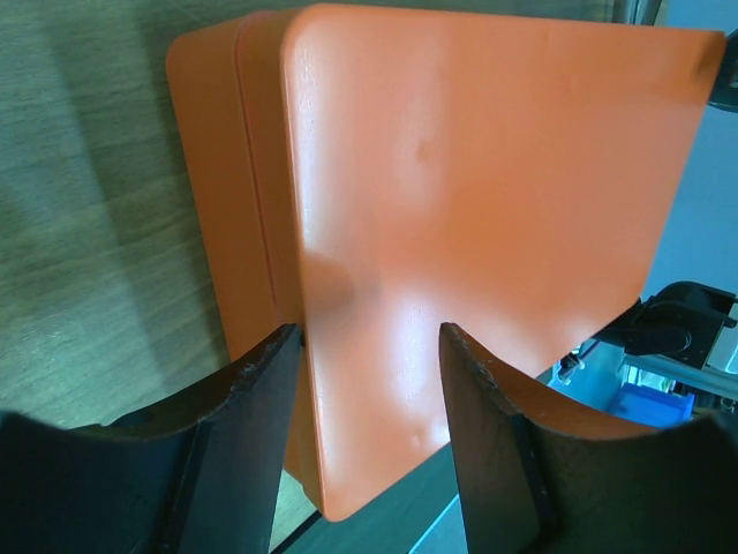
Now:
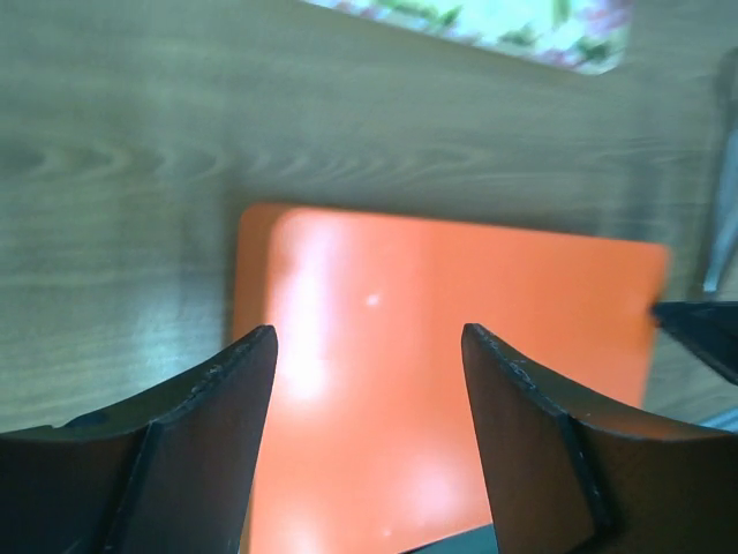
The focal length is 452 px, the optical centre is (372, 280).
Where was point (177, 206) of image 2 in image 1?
out of view
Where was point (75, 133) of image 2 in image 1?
out of view
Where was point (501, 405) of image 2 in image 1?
on the gripper
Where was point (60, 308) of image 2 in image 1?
out of view
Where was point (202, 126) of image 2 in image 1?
out of view
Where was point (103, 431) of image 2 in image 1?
on the gripper
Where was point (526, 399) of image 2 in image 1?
on the gripper
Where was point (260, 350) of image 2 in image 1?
on the gripper
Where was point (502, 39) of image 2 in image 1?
out of view
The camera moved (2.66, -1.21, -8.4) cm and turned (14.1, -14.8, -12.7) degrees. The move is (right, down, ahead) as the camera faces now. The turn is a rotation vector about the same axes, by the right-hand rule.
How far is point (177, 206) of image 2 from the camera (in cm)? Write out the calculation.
In image 1: out of view, so can't triangulate
Estimated depth ≈ 24.1 cm
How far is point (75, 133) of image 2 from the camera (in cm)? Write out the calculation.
In image 1: out of view, so can't triangulate
Estimated depth ≈ 21.4 cm
